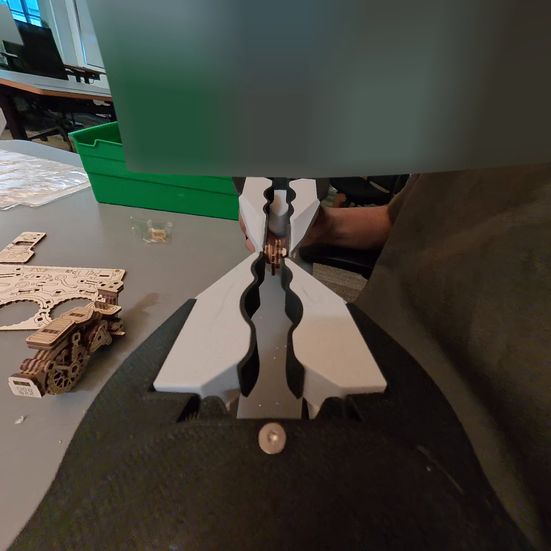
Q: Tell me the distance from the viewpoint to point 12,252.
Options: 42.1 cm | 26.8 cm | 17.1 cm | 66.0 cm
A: 26.8 cm
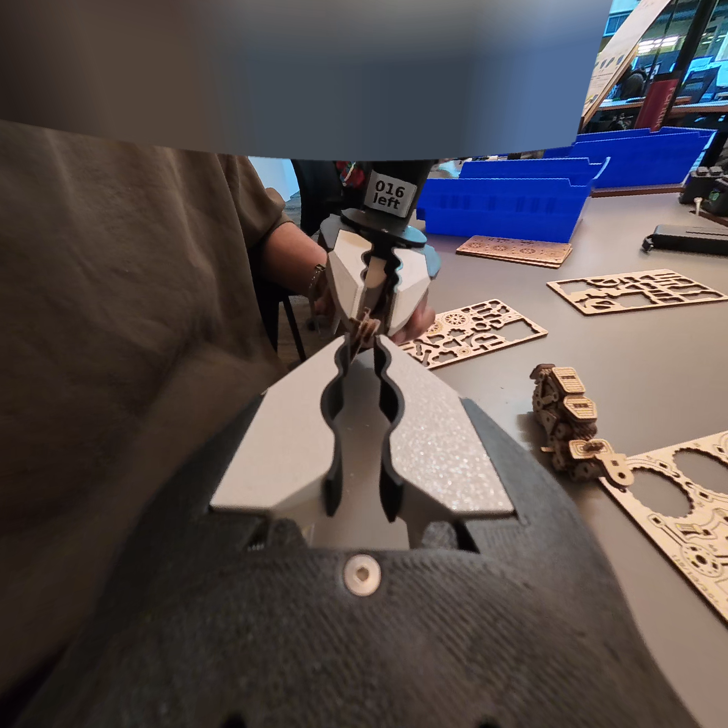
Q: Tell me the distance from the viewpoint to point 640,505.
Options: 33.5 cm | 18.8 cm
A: 18.8 cm
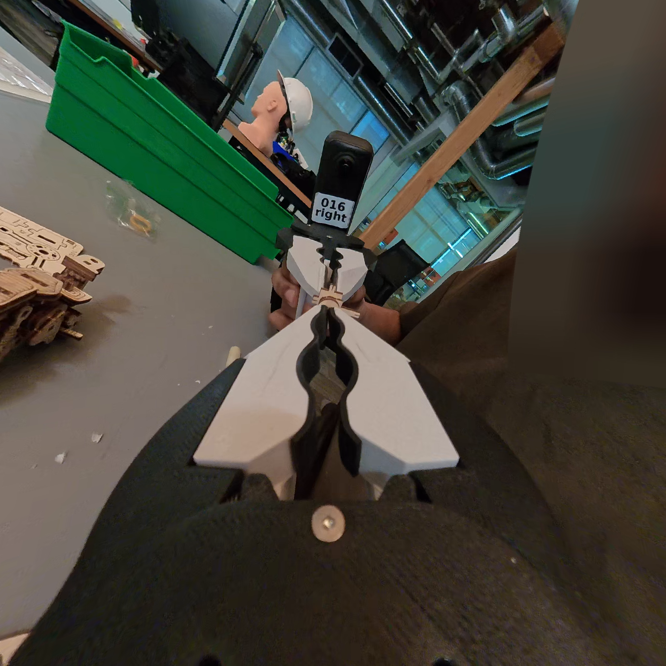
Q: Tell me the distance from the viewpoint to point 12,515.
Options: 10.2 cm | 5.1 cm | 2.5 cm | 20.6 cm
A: 10.2 cm
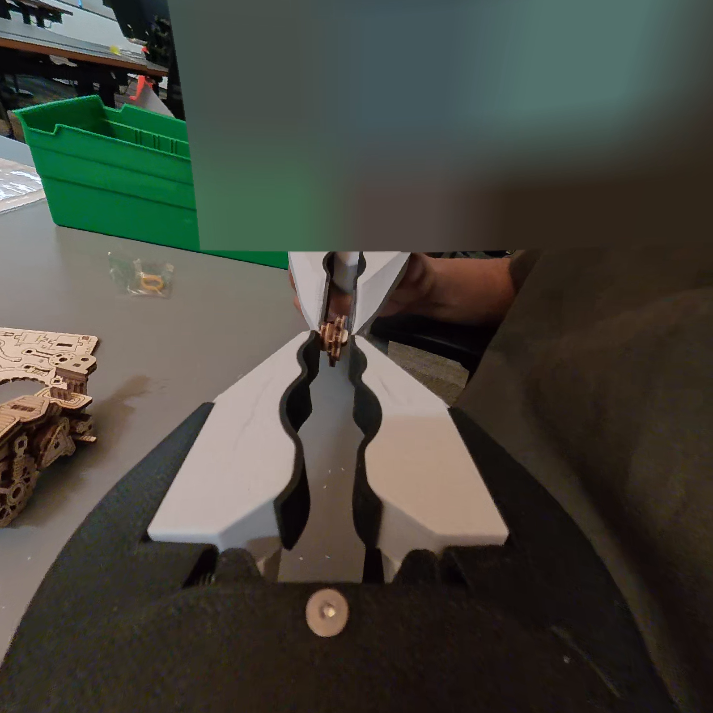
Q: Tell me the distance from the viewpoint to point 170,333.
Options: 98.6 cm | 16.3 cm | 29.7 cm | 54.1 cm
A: 29.7 cm
